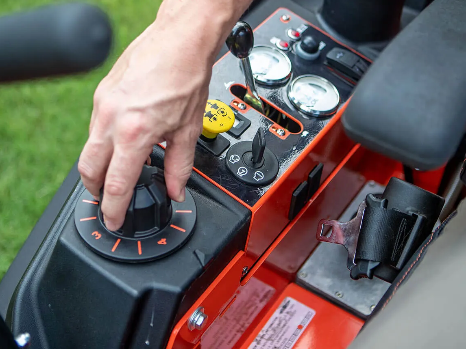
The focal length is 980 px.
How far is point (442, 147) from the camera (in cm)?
70.7
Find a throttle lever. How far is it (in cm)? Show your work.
Location: (242, 53)
Endpoints: (237, 21), (262, 113)
Size in the image = √((262 - 237)² + (113 - 21)²) = 95 px
True size ≈ 8.9 cm
Depth = focal length × true size / size in the image = 980 × 8.9 / 95 = 91.8 cm
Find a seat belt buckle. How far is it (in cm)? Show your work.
Location: (384, 230)
Endpoints: (347, 253), (440, 196)
Size in the image = √((440 - 347)² + (253 - 196)²) = 109 px
True size ≈ 10.6 cm
Depth = focal length × true size / size in the image = 980 × 10.6 / 109 = 95.3 cm
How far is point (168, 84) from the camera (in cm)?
81.7
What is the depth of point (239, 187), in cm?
93.0
